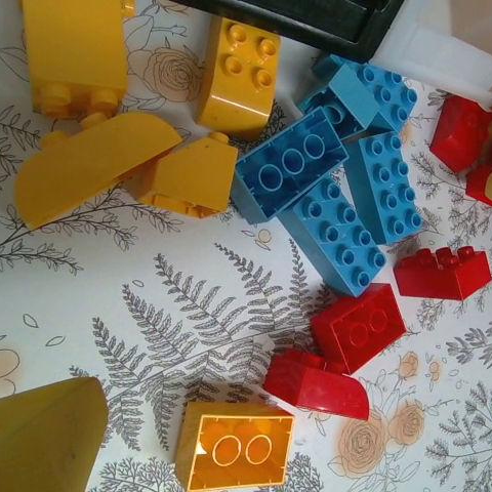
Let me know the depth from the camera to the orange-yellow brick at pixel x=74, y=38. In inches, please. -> 5.6 in
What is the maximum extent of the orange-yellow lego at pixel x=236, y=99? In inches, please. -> 2.1 in
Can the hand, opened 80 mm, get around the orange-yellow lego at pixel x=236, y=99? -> yes
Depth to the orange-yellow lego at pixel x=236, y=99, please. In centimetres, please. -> 18.8 cm
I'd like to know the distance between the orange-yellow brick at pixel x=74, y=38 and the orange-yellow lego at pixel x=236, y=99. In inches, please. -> 2.7 in
